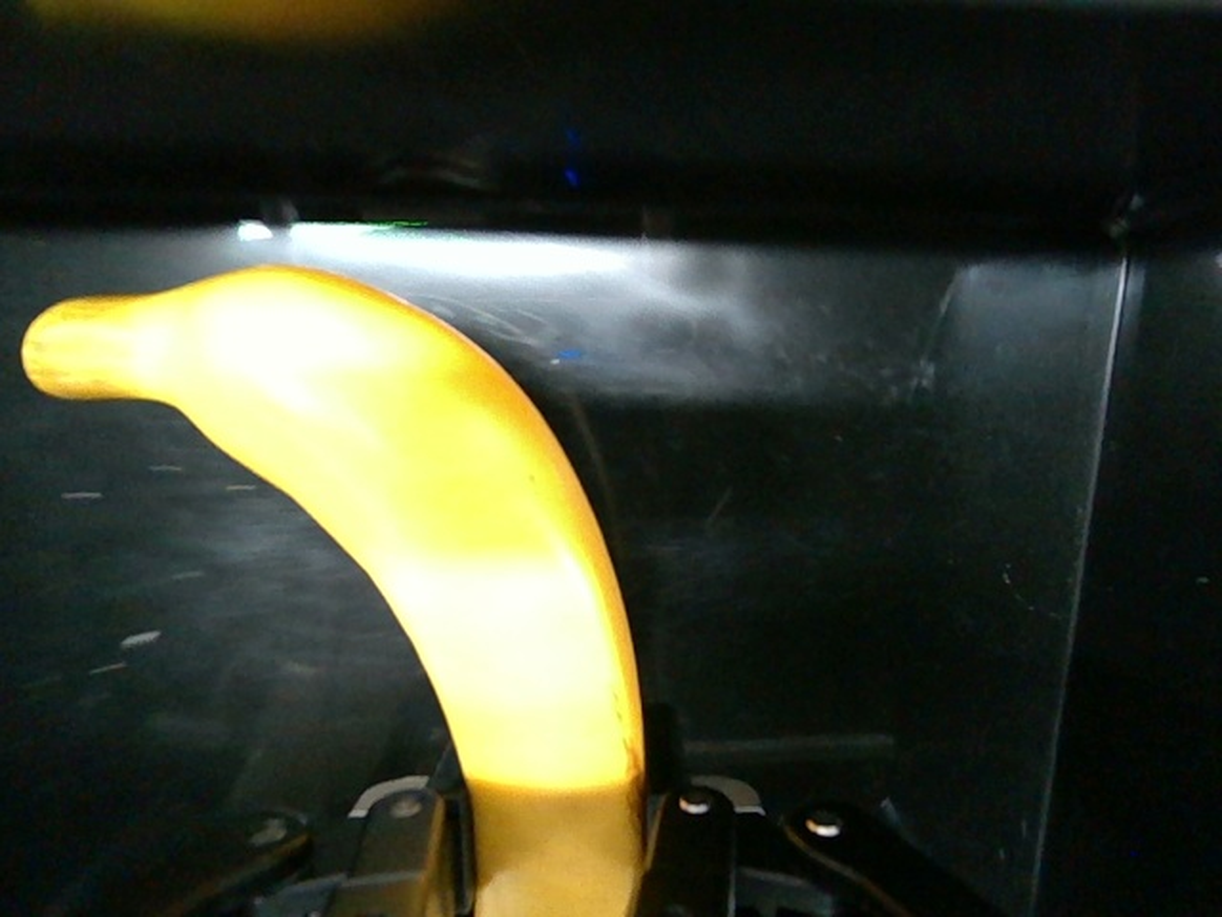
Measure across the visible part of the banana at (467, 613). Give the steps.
Physical span ≈ 10.6 cm
Endpoints: (192, 285), (641, 821)
Span in pixels = √((641 − 192)² + (821 − 285)²) = 699 px
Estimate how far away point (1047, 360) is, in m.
0.181
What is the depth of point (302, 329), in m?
0.097
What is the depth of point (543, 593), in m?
0.108
